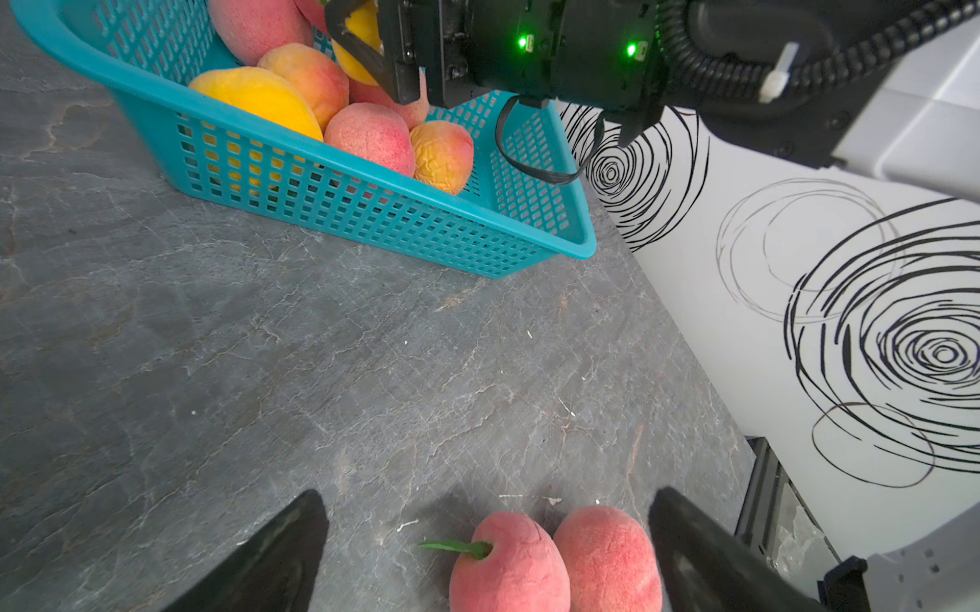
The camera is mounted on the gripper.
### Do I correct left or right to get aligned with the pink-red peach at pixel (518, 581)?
The pink-red peach at pixel (518, 581)? right.

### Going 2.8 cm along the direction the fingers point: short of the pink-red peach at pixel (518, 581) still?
yes

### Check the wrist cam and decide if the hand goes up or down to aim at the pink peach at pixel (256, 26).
Should be up.

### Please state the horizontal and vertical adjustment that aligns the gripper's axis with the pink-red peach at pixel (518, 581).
Move the gripper 1.7 cm right and 12.2 cm down.

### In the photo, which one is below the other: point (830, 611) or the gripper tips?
Point (830, 611) appears below the gripper tips in the photo.

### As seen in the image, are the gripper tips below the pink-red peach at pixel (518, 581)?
No.

